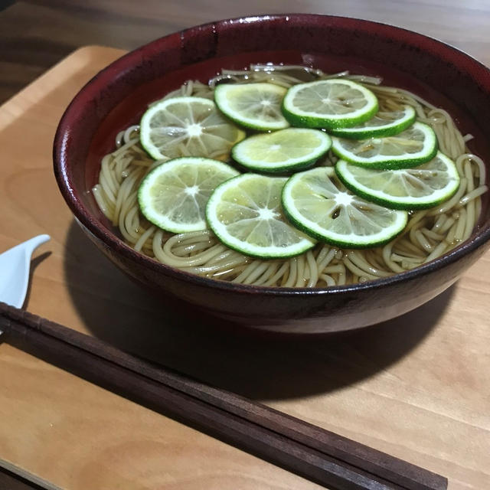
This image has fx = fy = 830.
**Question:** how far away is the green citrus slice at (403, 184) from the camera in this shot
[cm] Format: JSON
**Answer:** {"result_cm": 32.6}

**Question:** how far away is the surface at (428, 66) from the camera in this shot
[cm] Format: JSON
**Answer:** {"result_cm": 35.5}

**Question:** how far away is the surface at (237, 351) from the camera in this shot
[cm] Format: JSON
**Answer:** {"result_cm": 31.8}

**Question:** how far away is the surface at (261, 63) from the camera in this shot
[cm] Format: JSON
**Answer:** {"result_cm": 39.4}

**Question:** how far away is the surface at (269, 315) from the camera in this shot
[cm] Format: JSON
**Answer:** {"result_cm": 27.2}

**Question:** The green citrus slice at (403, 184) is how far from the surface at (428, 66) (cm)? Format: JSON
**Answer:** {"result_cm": 6.2}

